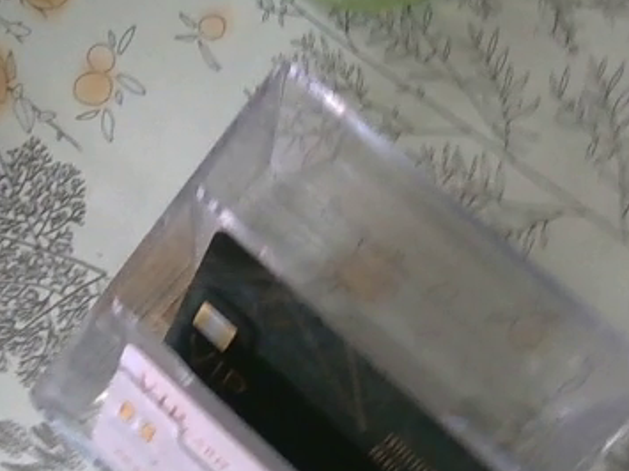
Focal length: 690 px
Pixel (x=477, y=461) or pixel (x=413, y=4), which one's closer?
A) pixel (x=413, y=4)
B) pixel (x=477, y=461)
Answer:
B) pixel (x=477, y=461)
Answer this for the image: pixel (x=147, y=43) closer to the camera than pixel (x=240, y=388)?
A) Yes
B) No
Answer:
B) No
How far off is pixel (x=75, y=130) from whoever took this picture?
A) 723 mm
B) 399 mm
C) 220 mm
Answer:
C) 220 mm
Report the depth value at pixel (x=27, y=365).
A) 101 mm
B) 211 mm
C) 48 mm
Answer:
B) 211 mm
Give an estimate of the distance between pixel (x=147, y=43) and pixel (x=75, y=130).
A) 13 mm
B) 21 mm
C) 36 mm
Answer:
C) 36 mm
Guess how far pixel (x=316, y=87) is from the lens.
A) 118 mm
B) 213 mm
Answer:
B) 213 mm
how far between pixel (x=27, y=365) and pixel (x=477, y=461)
A) 699 mm
B) 412 mm
C) 242 mm
D) 143 mm
Answer:
D) 143 mm
